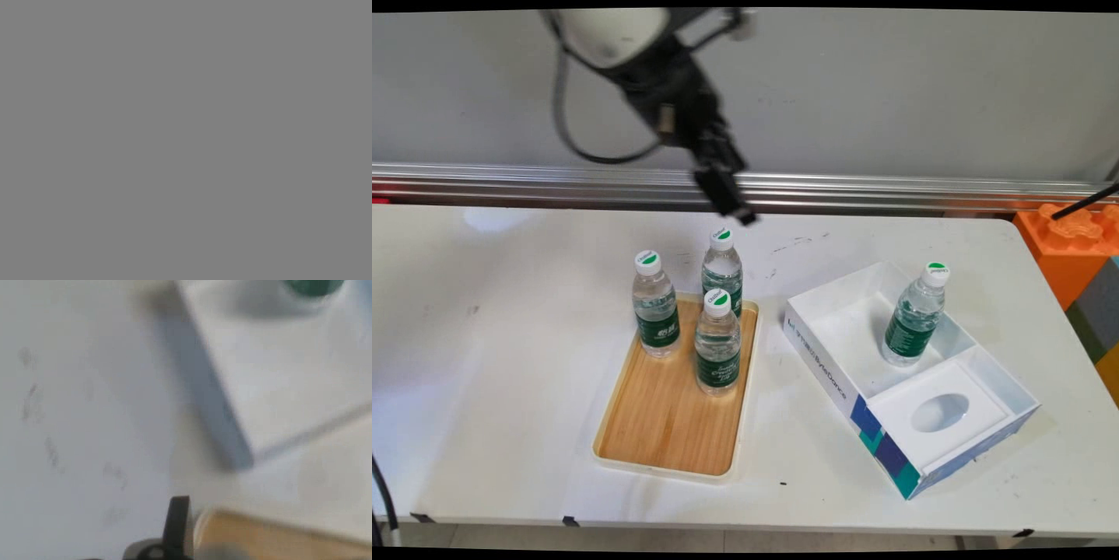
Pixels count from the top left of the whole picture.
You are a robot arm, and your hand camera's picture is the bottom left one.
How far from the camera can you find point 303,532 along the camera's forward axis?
459 mm

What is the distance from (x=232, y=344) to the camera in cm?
50.6

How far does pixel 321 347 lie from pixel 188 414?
0.144 meters

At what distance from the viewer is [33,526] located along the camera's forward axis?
0.491 meters

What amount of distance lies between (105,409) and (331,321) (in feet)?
0.773

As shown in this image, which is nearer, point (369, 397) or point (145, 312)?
point (369, 397)

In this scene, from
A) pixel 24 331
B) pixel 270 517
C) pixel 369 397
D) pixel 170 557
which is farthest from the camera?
pixel 24 331

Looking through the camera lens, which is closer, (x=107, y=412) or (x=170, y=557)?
(x=170, y=557)

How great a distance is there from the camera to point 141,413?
0.503 m

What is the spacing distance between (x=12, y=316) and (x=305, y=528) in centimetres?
35.8

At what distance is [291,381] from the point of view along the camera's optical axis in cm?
49.1

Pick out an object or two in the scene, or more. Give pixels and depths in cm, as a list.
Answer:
- box [217, 402]: 49.6 cm

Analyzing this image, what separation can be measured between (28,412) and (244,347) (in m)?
0.220

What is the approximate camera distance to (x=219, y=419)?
492 mm

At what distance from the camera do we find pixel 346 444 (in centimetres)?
47.4

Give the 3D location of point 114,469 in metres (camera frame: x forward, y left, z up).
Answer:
(0.494, 0.068, -0.047)

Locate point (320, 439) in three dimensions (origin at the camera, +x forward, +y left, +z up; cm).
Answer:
(47.7, -12.5, -1.8)

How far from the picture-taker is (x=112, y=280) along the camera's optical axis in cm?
53.7
